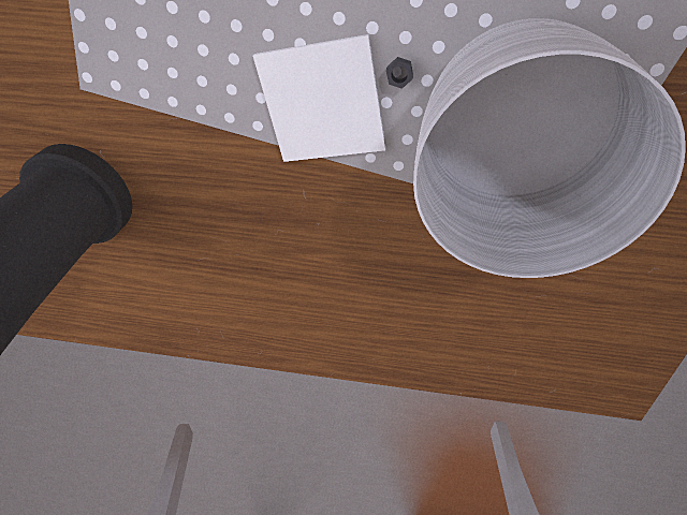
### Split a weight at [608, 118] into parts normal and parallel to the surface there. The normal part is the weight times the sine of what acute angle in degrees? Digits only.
89

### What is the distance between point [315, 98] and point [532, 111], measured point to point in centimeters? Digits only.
15

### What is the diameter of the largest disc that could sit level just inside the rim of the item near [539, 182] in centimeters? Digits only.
13

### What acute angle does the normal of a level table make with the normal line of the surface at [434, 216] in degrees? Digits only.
89

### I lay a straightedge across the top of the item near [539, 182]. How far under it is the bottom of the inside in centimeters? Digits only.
9

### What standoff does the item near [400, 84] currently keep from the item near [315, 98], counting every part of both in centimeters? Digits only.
1

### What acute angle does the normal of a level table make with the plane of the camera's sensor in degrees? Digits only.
51

